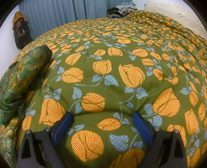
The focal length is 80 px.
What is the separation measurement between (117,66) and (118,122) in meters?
0.09

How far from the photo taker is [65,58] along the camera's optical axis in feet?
0.53

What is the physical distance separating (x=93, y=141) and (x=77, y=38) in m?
0.36

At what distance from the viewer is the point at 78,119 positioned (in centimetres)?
9.0

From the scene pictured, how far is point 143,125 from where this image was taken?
0.07 m

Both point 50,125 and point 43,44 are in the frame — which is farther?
point 43,44

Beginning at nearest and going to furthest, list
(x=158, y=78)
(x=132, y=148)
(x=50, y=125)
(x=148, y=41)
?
(x=132, y=148) → (x=50, y=125) → (x=158, y=78) → (x=148, y=41)

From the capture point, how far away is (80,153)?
5.9 cm

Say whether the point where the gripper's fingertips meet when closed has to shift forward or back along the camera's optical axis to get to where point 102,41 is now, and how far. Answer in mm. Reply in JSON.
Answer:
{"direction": "forward", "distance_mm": 94}

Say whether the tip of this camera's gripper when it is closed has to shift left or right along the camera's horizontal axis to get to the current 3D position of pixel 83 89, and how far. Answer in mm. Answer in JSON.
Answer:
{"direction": "left", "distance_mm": 28}

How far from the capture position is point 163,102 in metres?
0.09

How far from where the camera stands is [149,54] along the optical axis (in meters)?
0.16

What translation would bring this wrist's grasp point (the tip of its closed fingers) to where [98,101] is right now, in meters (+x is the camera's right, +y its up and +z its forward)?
(-0.005, 0.022, -0.032)

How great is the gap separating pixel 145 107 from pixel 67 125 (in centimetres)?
9.9

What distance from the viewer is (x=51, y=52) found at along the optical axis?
16.8 centimetres

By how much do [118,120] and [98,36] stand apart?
31.2 centimetres

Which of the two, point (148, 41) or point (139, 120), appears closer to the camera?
point (139, 120)

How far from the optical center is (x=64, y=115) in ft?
0.28

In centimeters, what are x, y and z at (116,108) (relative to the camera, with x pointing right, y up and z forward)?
(1.7, -2.3, 9.1)

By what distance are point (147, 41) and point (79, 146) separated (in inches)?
13.74

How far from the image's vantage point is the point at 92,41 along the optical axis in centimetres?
19.8

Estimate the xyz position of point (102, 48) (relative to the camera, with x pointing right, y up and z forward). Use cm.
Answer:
(0.1, 10.1, 17.8)

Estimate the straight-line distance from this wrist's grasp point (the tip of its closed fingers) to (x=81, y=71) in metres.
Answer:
0.08

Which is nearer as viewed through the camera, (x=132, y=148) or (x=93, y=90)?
(x=132, y=148)

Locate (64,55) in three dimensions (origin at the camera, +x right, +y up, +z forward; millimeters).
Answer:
(-94, 87, 173)

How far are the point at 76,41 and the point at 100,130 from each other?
300 millimetres

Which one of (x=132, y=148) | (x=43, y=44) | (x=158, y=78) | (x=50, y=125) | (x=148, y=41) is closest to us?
(x=132, y=148)
